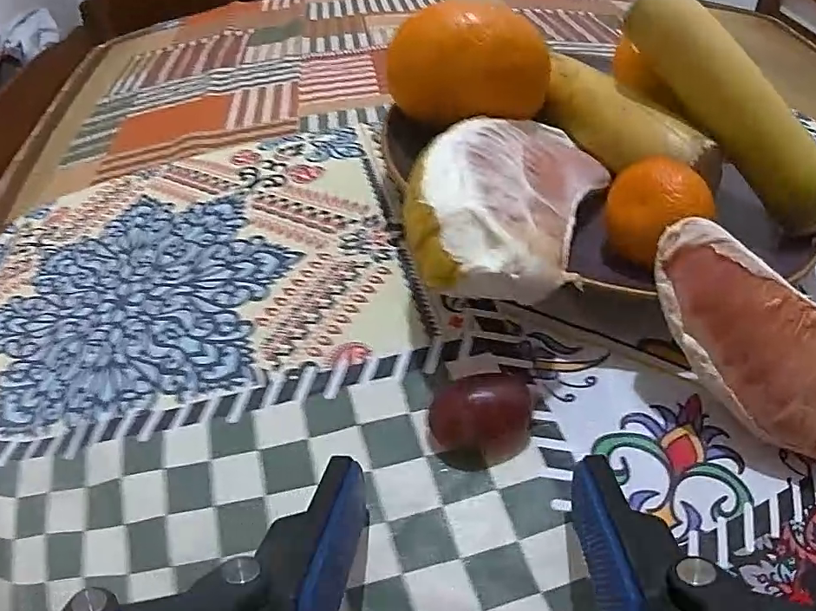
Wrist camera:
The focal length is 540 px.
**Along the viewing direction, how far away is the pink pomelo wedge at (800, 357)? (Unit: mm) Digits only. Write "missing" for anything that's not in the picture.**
123

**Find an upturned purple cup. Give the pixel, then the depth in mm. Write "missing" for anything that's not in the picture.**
missing

